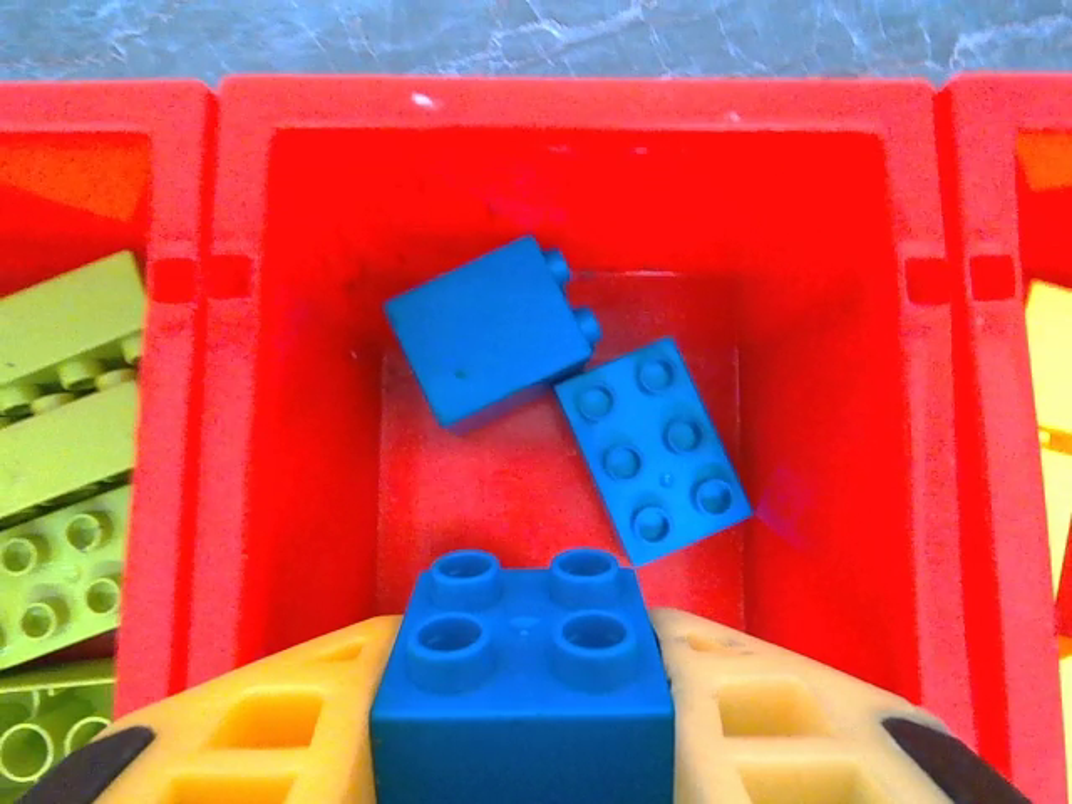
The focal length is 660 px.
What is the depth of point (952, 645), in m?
0.10
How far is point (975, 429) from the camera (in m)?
0.10
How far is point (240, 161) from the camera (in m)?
0.11
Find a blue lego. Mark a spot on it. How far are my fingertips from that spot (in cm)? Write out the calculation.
Where the fingertips would meet: pixel (536, 647), depth ≈ 9.4 cm
Blue lego: pixel (521, 644), depth ≈ 7.5 cm
Ahead = object depth - fingertip depth = 7.5 - 9.4 = -1.9 cm
Right of the fingertips ≈ -0.2 cm
Down from the fingertips ≈ -0.7 cm
Total distance = sqrt(ahead^2 + right^2 + down^2) = sqrt((-1.9)^2 + (-0.2)^2 + (-0.7)^2) = 2.0 cm
